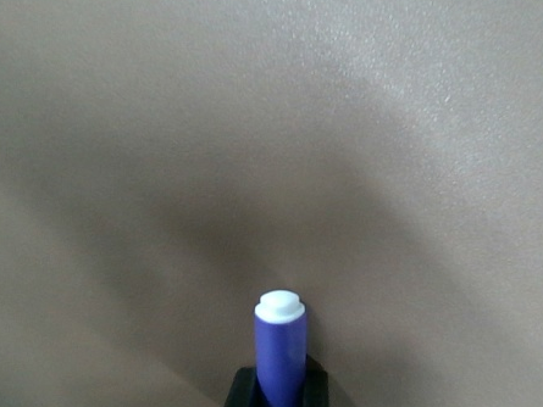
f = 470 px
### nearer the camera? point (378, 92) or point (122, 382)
point (378, 92)

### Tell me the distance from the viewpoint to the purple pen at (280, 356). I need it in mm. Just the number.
138

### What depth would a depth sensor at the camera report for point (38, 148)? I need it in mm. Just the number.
145

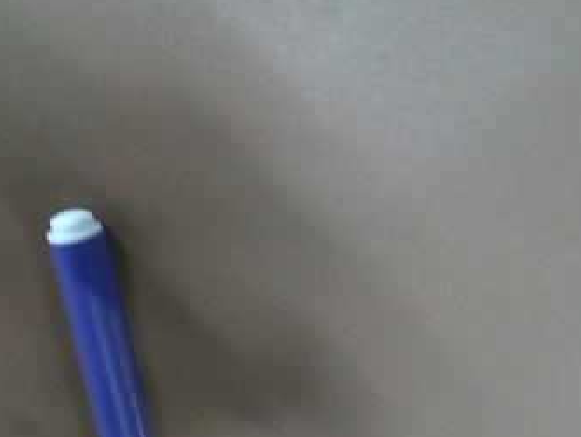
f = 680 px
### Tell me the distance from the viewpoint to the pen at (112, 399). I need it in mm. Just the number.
189

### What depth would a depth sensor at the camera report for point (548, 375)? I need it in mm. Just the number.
210

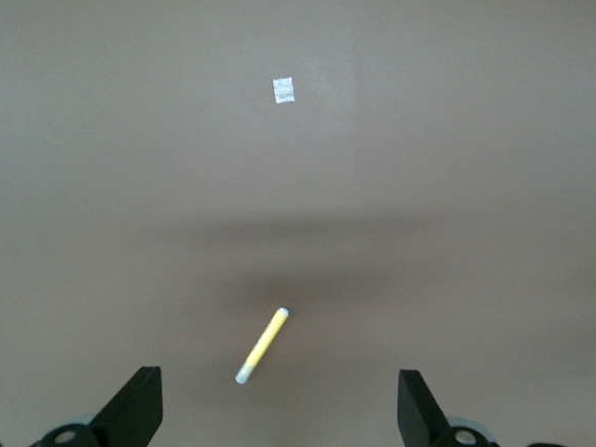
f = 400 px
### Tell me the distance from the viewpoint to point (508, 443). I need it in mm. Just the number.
608

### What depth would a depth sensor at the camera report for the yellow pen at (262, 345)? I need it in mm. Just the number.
573

